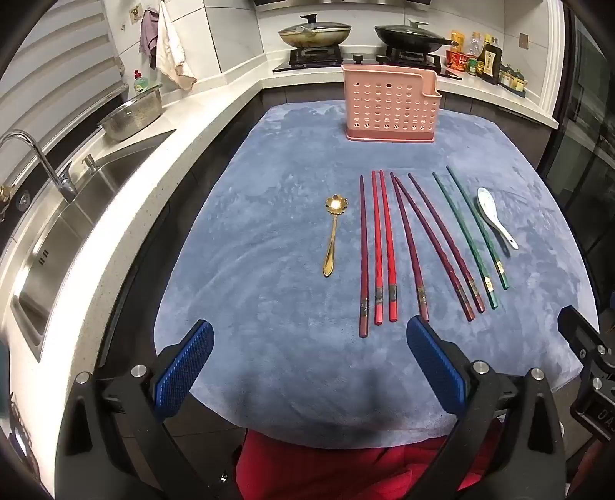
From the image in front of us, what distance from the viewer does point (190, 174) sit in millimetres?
417

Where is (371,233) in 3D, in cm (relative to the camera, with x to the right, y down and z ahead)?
(7.9, -2.0, 28.7)

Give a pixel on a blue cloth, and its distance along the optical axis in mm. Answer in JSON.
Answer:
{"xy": [268, 239], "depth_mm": 300}

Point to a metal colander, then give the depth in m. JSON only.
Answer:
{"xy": [134, 114], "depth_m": 0.506}

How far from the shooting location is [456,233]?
27.1 cm

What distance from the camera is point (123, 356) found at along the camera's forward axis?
0.762ft

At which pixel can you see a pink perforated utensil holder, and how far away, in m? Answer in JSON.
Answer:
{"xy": [390, 105], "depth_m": 0.346}

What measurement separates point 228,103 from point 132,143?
32.1cm

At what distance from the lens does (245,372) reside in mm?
208

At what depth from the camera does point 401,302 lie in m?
0.231

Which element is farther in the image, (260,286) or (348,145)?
(348,145)

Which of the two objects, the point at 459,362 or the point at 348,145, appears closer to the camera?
the point at 459,362

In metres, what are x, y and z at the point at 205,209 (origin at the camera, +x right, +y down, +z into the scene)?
(-0.165, -0.065, 0.354)

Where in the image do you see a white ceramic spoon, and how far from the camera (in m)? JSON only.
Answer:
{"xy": [492, 218], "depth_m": 0.264}

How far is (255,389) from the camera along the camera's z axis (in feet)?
0.650

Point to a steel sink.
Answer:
(73, 215)

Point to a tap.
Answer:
(42, 162)

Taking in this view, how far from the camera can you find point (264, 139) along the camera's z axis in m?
0.463

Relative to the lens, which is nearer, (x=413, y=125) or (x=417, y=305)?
(x=417, y=305)

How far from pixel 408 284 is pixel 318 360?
12.5 centimetres

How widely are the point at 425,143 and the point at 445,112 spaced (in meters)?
0.235

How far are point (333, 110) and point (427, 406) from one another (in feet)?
2.010

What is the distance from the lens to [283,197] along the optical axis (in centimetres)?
34.3
